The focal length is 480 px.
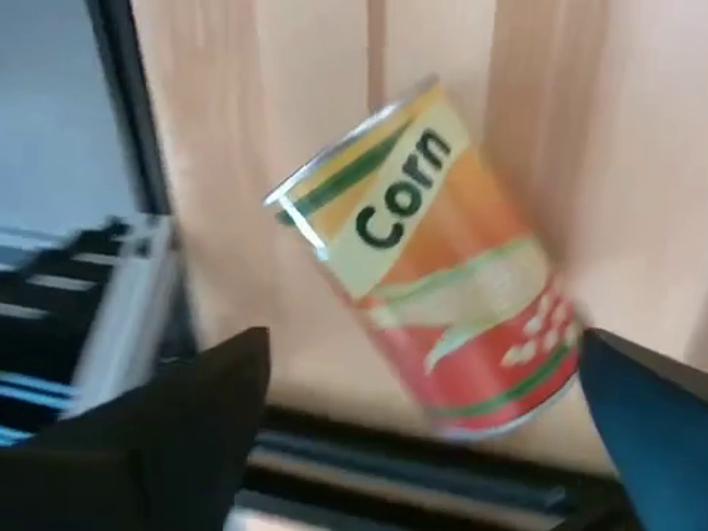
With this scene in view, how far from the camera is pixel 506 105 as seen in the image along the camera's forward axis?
0.164 meters

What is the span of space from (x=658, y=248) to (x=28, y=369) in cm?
35.4

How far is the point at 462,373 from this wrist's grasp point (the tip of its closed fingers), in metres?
0.033

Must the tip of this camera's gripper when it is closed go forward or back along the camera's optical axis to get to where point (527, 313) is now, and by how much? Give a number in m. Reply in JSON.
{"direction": "forward", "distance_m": 0.025}

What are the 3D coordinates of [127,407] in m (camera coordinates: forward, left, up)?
(0.068, 0.031, -0.020)

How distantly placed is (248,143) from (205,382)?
5.80 inches

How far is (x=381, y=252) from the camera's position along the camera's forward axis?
12.9 cm

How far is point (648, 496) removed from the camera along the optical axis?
8.0 centimetres

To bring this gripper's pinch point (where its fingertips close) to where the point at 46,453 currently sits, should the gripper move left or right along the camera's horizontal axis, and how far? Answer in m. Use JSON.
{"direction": "left", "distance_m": 0.046}

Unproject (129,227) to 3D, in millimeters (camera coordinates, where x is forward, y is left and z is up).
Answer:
(254, 116, 19)

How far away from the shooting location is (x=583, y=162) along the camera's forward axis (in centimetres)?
16.4

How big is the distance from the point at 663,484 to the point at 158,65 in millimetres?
218

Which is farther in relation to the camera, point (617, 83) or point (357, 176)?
point (617, 83)

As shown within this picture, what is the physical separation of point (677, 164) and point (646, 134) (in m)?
0.015

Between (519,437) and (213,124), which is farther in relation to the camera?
(519,437)

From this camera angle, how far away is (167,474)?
6.5 centimetres

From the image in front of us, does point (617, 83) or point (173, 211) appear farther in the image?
point (173, 211)

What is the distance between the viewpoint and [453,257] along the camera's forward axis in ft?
0.424

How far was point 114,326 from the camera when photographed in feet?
0.765

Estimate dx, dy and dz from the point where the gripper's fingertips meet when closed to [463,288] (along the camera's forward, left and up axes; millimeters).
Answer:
(22, -13, 13)

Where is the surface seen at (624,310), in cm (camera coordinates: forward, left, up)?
(18.2, -10.7, -1.8)

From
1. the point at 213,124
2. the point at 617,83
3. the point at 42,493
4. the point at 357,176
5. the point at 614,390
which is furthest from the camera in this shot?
the point at 213,124

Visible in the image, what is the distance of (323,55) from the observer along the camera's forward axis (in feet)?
0.584

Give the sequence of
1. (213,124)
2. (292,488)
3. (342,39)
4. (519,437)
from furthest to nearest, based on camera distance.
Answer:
(292,488), (519,437), (213,124), (342,39)

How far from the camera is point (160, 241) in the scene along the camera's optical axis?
0.238m

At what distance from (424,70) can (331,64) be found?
1.38 inches
